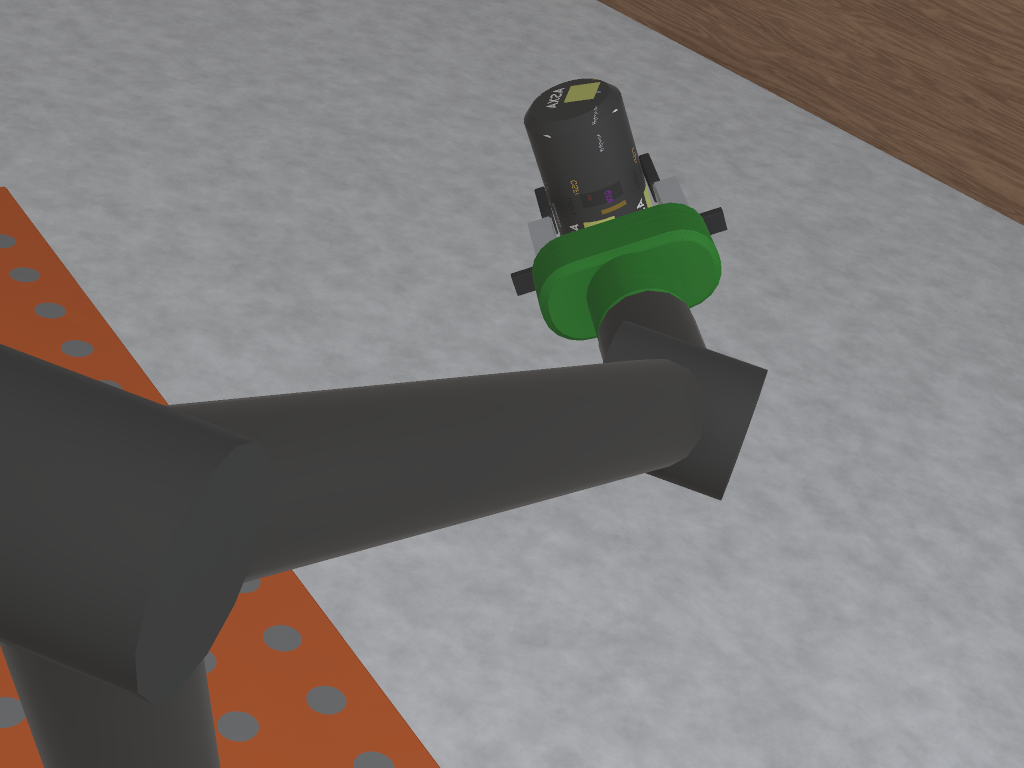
depth of the jar near column 586, row 154 (feet)	3
est. distance the jar near column 586, row 154 to the spot at pixel column 372, row 89 (feet)	9
measured distance the spot at pixel column 577, row 368 to the spot at pixel column 74, row 158 (feet)	9
the spot at pixel column 619, row 485 observed depth (feet)	8
farther object (the spot at pixel column 397, row 466 | the spot at pixel column 322, row 89)	spot at pixel column 322, row 89
the spot at pixel column 322, row 89 distance from the spot at pixel column 619, row 485 (feet)	5
the spot at pixel column 74, row 158 range from camera (feet)	10
range to the spot at pixel column 372, row 89 (feet)	12
